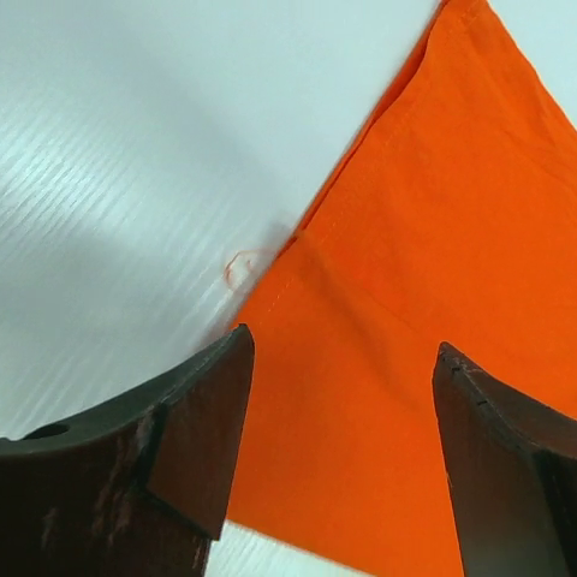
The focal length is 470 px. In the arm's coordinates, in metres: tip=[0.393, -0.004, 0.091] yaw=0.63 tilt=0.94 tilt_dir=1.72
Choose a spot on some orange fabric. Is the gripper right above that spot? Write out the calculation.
Orange fabric: pixel (469, 227)
Spot straight below the gripper: (252, 324)
Gap right in the image ~ 0.134 m
Gap up in the image ~ 0.047 m
Image right, in the arm's axes = (cos(yaw), sin(yaw)) = (cos(0.63), sin(0.63)) = (0.808, 0.589)
Image up, in the arm's axes = (-sin(yaw), cos(yaw)) = (-0.589, 0.808)
Move = gap right * image right + gap up * image up = 0.134 * (0.808, 0.589) + 0.047 * (-0.589, 0.808) = (0.081, 0.117) m
Goal = tip + move = (0.393, -0.004) + (0.081, 0.117) = (0.474, 0.113) m
Distance to move = sqrt(0.081**2 + 0.117**2) = 0.142 m
Lined up (within 0.02 m)? 0.142 >= 0.02, so no
